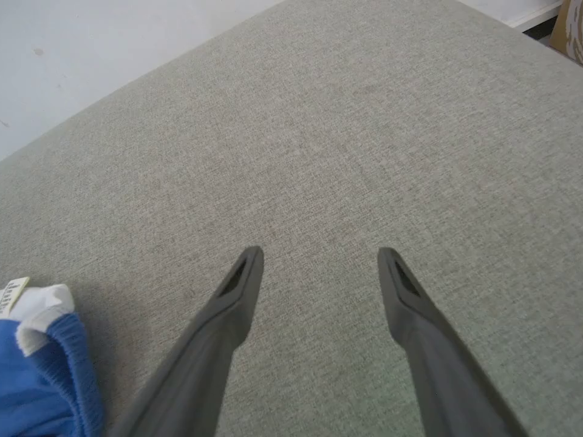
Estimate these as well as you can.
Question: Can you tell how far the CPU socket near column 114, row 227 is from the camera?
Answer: not in this picture

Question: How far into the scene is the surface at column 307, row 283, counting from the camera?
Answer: 15.3 centimeters

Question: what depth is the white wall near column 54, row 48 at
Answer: 41.2 centimeters

